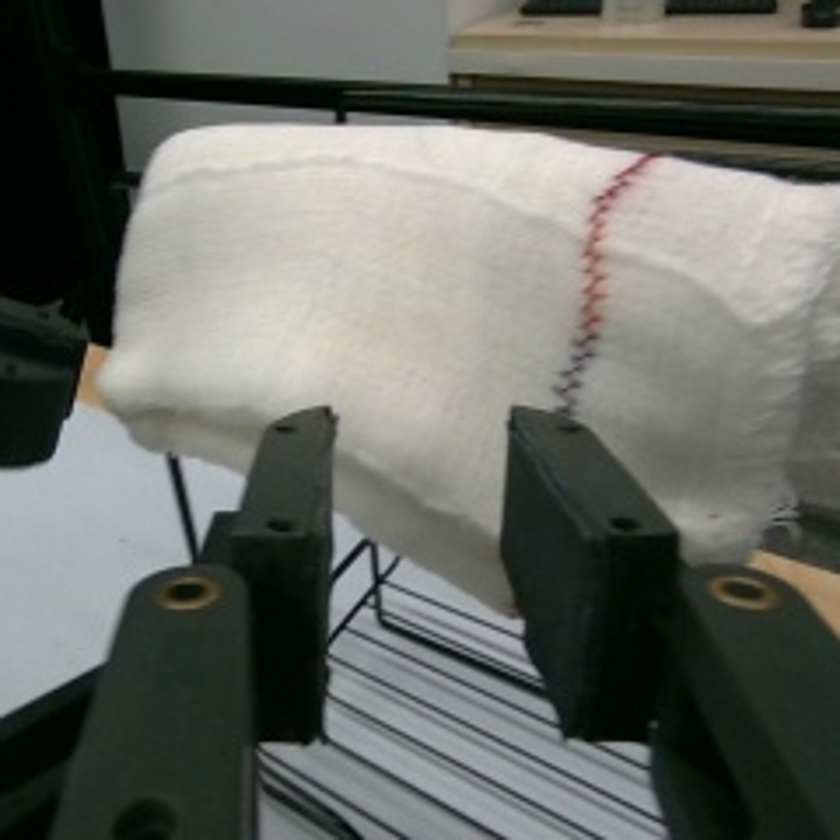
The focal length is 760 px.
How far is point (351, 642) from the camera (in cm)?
39.5
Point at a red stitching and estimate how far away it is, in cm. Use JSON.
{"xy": [596, 278], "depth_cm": 12.9}
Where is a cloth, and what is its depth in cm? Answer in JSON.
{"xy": [421, 278], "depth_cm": 14.6}
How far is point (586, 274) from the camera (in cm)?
13.0
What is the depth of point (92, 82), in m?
1.43
